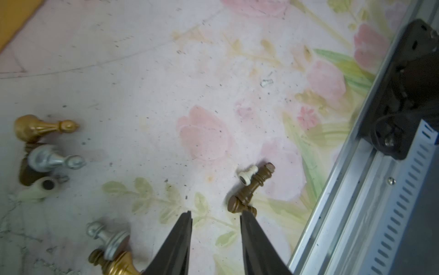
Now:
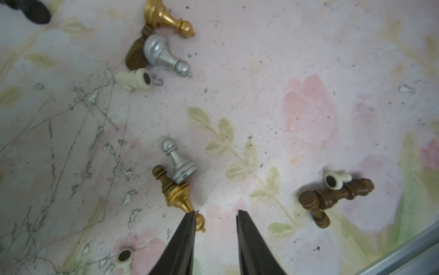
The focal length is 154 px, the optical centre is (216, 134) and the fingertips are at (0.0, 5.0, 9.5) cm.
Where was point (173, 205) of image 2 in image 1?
out of view
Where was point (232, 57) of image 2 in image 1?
[121, 126]
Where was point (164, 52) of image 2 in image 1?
[51, 157]
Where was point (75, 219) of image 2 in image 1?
out of view
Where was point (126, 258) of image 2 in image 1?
out of view
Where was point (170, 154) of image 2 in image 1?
[98, 236]
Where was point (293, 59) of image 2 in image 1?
[172, 102]
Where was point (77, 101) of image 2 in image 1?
out of view
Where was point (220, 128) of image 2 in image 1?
[138, 187]
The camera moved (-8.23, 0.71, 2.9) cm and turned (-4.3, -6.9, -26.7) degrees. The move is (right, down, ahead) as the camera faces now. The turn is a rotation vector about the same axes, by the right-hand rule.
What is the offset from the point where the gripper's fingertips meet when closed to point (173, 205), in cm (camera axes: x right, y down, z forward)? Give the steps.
Same point in image 1: out of view, so can't triangulate
Depth by eye: about 13.5 cm
Right of the camera: about -3.8 cm
Down from the camera: about 5.9 cm
Offset = (right, down, depth) - fingertips = (-3.8, 5.9, 13.5) - (0.0, 5.0, 9.5) = (-3.8, 0.9, 4.0) cm
If I closed now, would that point be between the fingertips? no
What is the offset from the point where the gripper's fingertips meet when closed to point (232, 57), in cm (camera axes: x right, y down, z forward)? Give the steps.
Same point in image 1: (121, 126)
Lens distortion: small
With the camera's turn undone = (121, 126) rotated by (4.3, 6.9, 26.7) degrees = (158, 80)
Shift in x = 158 - 232 = -74 px
Pixels from centre = 158 - 216 = -58 px
Depth = (focal length * move right - pixels from centre * move ahead) / shift = (154 * (-8.23) - (-58) * 2.9) / (-74) = (-1267.42 - (-168.2)) / (-74) = -1099.22 / (-74) = 14.9 cm
Right of the camera: about 1.5 cm
Down from the camera: about -6.9 cm
Offset = (right, down, depth) - fingertips = (1.5, -6.9, 14.9) - (0.0, 5.0, 9.5) = (1.5, -11.9, 5.4) cm
If I closed now, would that point be between the fingertips? no
